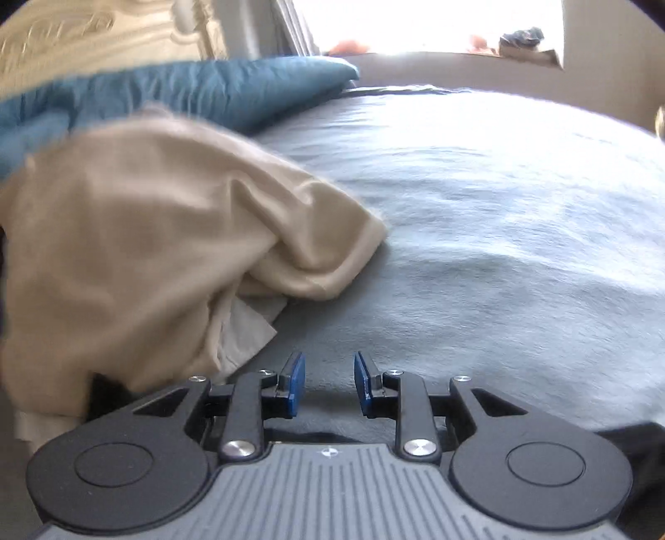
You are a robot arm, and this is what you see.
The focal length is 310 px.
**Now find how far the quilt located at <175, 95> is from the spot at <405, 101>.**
570 mm.

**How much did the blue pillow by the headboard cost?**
Can't tell from the photo.

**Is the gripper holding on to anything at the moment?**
No, its jaws are open with nothing between them.

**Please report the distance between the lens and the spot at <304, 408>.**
195 mm.

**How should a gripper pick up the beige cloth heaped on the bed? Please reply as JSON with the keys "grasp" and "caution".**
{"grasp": "pinch a raised fold or a loose edge and lift slowly", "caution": "avoid catching the bedding underneath"}

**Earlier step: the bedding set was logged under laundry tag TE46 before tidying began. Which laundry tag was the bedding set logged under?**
TE46

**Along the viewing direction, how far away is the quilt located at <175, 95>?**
515 mm.

